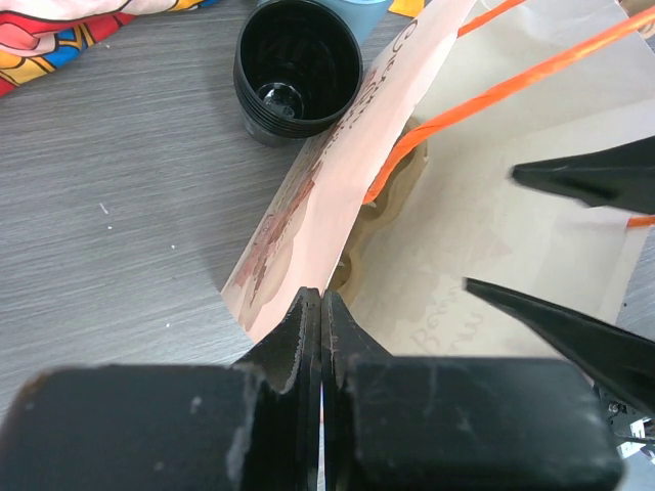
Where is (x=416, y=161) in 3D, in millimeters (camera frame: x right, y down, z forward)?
(86, -85, 397)

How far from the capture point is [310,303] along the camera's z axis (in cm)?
12.5

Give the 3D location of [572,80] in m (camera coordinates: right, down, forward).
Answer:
(0.135, -0.092, 0.219)

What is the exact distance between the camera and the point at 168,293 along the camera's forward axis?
371 millimetres

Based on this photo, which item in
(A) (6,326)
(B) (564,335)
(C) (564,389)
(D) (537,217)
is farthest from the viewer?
(A) (6,326)

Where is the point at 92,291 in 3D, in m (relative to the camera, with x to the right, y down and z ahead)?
(-0.209, 0.038, 0.353)

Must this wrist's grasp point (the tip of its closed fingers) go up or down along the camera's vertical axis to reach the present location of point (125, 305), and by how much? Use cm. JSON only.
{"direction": "down", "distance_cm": 3.4}

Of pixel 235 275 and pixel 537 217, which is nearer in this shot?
pixel 537 217

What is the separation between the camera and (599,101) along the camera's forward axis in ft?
0.717

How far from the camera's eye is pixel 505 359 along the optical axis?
3.5 centimetres

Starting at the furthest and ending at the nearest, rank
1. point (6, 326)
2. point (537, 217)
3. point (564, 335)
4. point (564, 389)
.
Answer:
point (6, 326)
point (537, 217)
point (564, 335)
point (564, 389)

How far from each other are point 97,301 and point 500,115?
14.29 inches

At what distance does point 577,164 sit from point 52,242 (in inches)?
15.17

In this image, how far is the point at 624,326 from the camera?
53.7 cm

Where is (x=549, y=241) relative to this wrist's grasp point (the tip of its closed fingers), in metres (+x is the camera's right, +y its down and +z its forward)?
(0.132, -0.022, 0.083)

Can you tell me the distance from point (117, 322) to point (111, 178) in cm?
12.9

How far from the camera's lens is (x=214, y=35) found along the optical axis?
15.01 inches

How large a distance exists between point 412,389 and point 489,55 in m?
0.267

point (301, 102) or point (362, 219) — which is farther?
point (362, 219)

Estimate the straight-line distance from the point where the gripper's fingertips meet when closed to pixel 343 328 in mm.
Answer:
49

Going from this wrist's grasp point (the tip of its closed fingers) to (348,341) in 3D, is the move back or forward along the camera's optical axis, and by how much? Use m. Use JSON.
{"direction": "back", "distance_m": 0.056}

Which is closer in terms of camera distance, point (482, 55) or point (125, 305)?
point (482, 55)

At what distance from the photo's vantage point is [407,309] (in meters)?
0.314

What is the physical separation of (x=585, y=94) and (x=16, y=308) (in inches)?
17.50

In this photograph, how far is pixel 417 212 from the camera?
37.1 cm

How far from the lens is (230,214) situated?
1.269ft

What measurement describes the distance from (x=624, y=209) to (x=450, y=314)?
129 mm
